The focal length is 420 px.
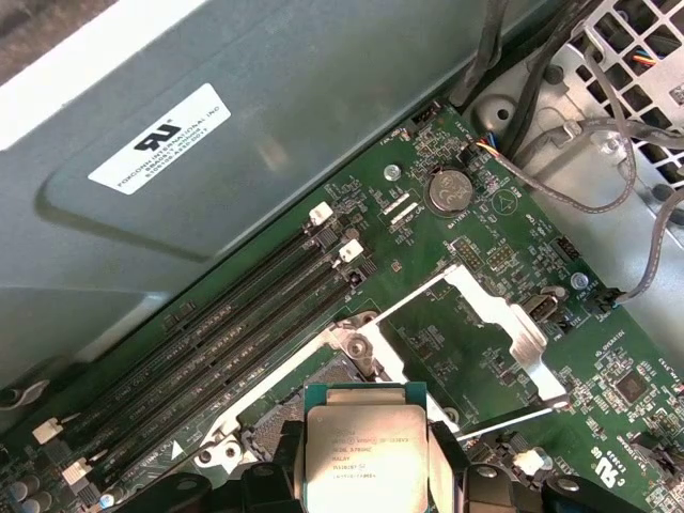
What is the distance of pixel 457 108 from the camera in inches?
8.31

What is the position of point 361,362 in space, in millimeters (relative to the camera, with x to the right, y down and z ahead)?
(9, 45, 187)

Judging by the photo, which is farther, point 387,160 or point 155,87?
point 387,160

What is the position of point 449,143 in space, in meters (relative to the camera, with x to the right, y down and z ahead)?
(0.051, -0.056, 0.202)

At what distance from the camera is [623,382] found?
0.19 metres

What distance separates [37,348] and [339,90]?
0.14 m

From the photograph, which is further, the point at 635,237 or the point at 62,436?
the point at 635,237

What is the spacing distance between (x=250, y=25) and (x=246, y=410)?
0.520 feet

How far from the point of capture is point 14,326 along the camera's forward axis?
11.9 centimetres

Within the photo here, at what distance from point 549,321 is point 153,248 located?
0.552 ft

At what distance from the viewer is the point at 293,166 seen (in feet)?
0.52

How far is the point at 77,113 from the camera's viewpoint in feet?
0.21

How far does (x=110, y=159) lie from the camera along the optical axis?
0.08 meters

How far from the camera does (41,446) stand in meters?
0.18

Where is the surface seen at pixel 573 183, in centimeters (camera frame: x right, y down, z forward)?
(11.9, -4.0, 21.7)

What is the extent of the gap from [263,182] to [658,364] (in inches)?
7.71

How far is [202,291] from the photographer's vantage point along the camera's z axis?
0.19 metres

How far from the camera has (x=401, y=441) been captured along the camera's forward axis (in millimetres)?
145

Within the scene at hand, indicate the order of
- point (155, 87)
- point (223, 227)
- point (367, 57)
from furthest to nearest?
point (223, 227)
point (367, 57)
point (155, 87)

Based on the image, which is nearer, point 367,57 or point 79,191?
point 79,191

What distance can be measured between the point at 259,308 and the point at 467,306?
0.312 ft

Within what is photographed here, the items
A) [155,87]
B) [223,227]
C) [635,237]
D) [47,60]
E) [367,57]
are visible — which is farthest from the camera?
[635,237]
